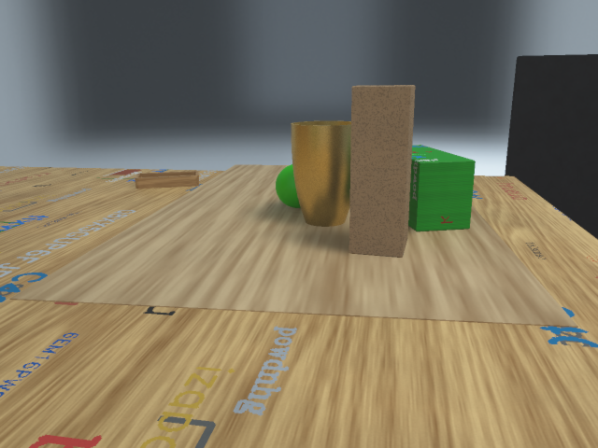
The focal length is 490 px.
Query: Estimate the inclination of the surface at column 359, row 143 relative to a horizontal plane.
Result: 90 deg
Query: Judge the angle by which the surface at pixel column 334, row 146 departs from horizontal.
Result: 89 deg
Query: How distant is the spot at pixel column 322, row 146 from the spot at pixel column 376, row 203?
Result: 7.4 cm
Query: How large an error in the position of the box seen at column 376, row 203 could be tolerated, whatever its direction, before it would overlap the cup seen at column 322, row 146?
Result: 2.3 cm
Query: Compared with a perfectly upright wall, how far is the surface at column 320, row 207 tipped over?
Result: 14 deg
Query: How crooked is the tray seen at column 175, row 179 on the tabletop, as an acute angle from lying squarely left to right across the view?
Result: 11 deg
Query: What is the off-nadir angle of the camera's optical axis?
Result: 74 deg
